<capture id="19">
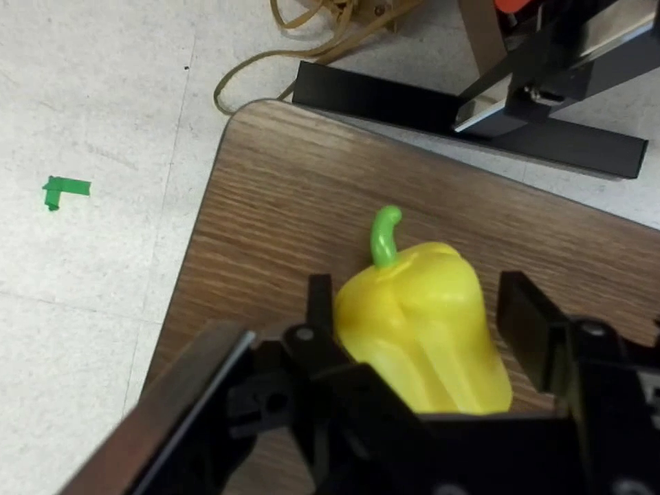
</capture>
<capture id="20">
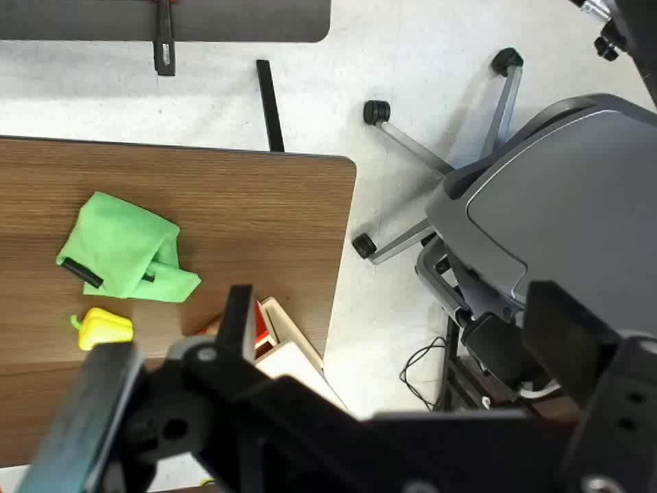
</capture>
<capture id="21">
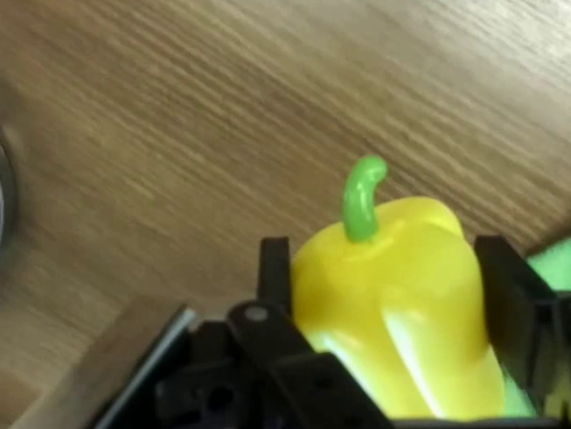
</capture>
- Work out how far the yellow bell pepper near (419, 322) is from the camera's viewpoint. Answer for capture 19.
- 5.4 inches.
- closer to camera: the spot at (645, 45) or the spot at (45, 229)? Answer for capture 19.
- The spot at (645, 45).
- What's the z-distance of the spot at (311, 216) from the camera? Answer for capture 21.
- 10.8 inches.
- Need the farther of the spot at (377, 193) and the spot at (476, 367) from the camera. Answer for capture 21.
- The spot at (377, 193).
